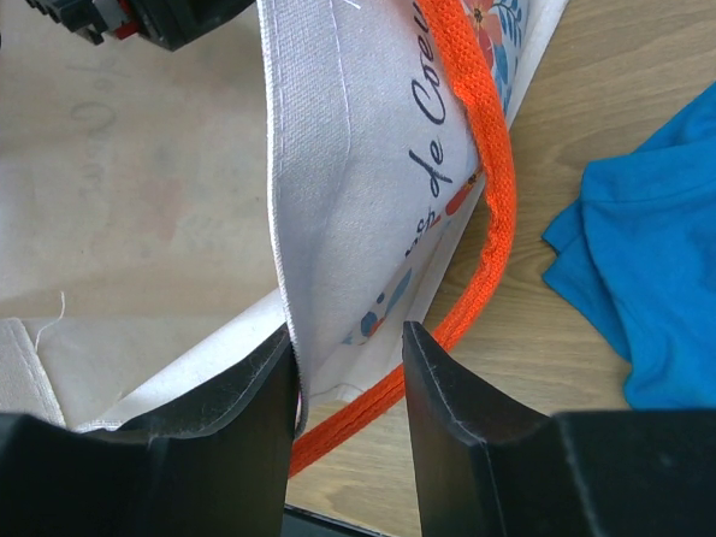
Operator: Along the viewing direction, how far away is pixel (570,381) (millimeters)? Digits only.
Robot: 277
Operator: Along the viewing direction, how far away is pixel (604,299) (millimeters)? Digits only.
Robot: 259
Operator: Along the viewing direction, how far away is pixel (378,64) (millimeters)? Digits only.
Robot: 123
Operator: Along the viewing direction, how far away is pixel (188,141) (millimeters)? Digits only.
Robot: 311
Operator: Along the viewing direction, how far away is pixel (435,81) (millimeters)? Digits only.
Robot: 145
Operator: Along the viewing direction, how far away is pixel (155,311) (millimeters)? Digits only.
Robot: 317
